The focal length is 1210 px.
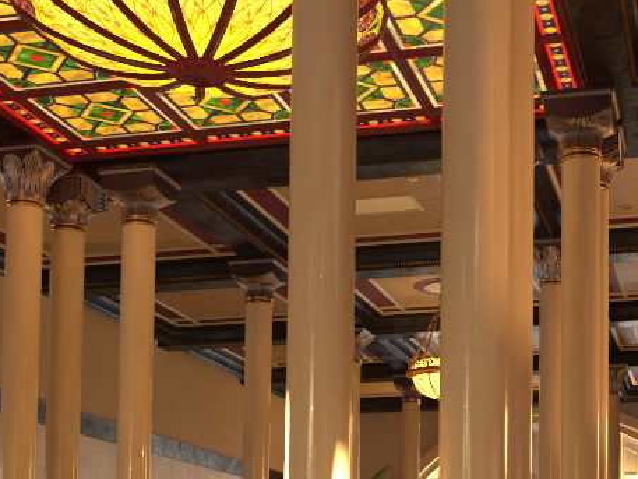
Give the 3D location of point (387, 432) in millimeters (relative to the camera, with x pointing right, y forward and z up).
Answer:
(1604, 28812, -4486)

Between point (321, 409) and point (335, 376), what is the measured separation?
0.63 feet

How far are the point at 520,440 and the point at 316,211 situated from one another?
5.55ft

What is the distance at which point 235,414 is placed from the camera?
25.1 meters

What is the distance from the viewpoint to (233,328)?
70.7 ft

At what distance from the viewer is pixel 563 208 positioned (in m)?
11.2

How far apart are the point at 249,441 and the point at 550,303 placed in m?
4.29

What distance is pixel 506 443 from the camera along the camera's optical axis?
601 cm

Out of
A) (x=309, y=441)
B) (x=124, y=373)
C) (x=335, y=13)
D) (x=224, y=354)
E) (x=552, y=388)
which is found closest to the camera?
(x=309, y=441)

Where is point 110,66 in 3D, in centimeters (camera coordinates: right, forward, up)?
(-170, 1081, 134)

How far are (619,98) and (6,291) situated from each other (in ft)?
20.4

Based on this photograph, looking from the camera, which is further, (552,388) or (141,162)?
(552,388)

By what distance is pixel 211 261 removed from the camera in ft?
58.0

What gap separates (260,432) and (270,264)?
2.19 m

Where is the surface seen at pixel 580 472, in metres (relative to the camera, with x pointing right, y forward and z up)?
(2.28, 10.36, -1.98)

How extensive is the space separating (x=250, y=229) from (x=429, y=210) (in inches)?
87.9

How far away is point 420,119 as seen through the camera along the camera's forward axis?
41.9ft

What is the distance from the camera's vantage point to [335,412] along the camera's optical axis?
20.5ft

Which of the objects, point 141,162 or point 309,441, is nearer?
point 309,441

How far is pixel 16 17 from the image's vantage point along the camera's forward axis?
11108 millimetres

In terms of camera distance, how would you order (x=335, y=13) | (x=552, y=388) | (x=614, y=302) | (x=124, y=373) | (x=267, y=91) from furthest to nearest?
(x=614, y=302) → (x=552, y=388) → (x=124, y=373) → (x=267, y=91) → (x=335, y=13)

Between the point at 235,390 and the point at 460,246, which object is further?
the point at 235,390

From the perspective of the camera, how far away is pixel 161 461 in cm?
2168
